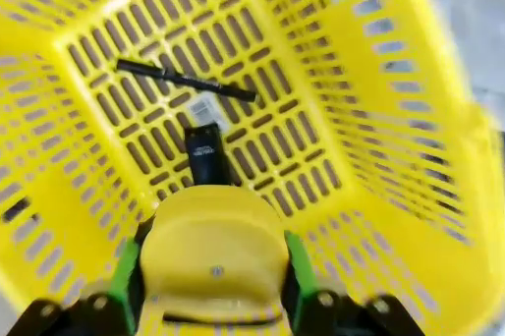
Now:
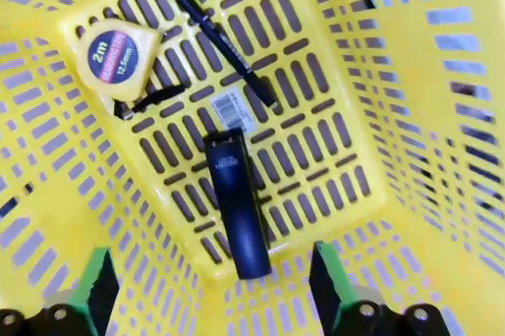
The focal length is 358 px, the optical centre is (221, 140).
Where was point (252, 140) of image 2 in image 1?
[228, 140]
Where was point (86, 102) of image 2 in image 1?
[79, 110]
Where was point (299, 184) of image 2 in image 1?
[272, 179]
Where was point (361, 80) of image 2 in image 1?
[317, 78]
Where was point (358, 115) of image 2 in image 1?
[320, 112]
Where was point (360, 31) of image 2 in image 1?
[309, 34]
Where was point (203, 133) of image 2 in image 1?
[183, 133]
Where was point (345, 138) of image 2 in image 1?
[311, 134]
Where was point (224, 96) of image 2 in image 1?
[199, 102]
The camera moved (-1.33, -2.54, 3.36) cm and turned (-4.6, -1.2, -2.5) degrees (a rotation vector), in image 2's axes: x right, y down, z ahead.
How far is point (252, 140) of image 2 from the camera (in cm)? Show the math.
Match in image 1: (228, 140)
Lens distortion: small
With the camera's turn undone = (228, 140) rotated by (4.6, 1.2, 2.5) degrees = (236, 112)
Disparity in y = 112 - 140 = -28 px
Pixels from centre = 112 - 140 = -28 px
Depth = (focal length × move down - pixels from centre × move ahead) / disparity = (358 × (-2.54) - (-28) × 3.36) / (-28) = (-909.32 - (-94.08)) / (-28) = -815.24 / (-28) = 29.1 cm
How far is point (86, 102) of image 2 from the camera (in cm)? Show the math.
Match in image 1: (79, 110)
Lens distortion: too large to triangulate
Depth by eye ≈ 26.8 cm
